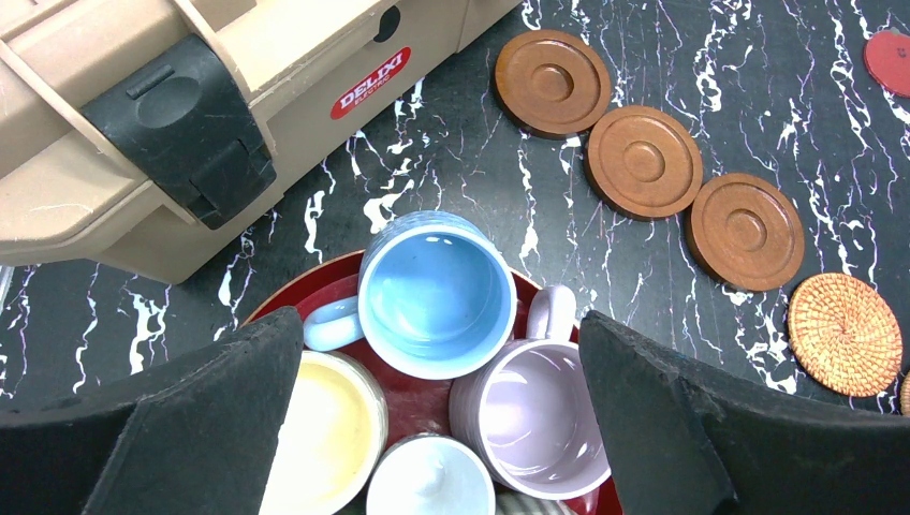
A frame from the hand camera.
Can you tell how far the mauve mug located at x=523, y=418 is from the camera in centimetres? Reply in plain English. The depth of the mauve mug located at x=523, y=418 is 33.4 cm.
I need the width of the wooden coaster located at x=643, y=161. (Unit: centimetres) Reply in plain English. The wooden coaster located at x=643, y=161 has a width of 10.7 cm.
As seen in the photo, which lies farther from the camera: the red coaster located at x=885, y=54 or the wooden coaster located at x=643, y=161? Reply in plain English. From the camera's viewpoint, the farther of the red coaster located at x=885, y=54 and the wooden coaster located at x=643, y=161 is the red coaster.
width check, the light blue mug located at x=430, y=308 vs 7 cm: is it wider yes
